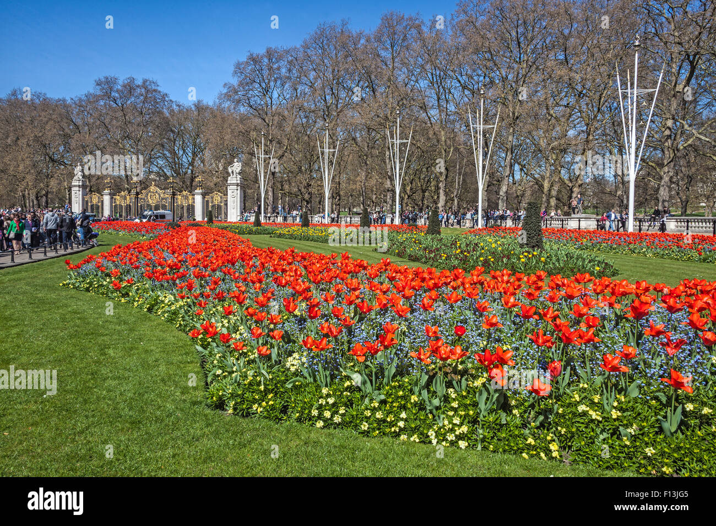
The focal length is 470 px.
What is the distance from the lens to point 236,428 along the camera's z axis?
3.82 m

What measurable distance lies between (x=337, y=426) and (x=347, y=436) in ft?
0.55

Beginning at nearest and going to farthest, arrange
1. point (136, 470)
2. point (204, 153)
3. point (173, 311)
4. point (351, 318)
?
point (136, 470) → point (351, 318) → point (173, 311) → point (204, 153)

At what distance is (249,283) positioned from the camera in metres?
6.69

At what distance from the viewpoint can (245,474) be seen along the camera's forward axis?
3.20 m

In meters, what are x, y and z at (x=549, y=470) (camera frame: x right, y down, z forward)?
(1.30, 1.41, 3.21)

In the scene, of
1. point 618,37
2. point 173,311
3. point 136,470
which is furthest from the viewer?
point 618,37

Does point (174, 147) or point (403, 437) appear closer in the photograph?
point (403, 437)

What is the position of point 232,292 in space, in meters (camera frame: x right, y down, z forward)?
(-1.34, 0.32, 5.06)

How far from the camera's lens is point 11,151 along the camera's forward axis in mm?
43781

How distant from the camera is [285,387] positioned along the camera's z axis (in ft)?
13.4

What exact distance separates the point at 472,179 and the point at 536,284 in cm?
5200

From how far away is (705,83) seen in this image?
32062mm

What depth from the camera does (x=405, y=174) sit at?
46.3m

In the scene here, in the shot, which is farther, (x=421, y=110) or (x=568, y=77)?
(x=421, y=110)

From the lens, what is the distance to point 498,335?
14.9 ft

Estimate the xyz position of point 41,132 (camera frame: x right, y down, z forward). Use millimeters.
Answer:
(-29524, -12184, 44062)

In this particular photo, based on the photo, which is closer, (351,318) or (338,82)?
(351,318)

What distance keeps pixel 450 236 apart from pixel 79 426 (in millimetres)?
15815

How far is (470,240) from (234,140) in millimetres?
33001

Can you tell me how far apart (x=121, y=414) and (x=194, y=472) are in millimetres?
1284

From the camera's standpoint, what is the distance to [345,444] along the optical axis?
3592 mm

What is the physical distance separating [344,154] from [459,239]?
3353 centimetres
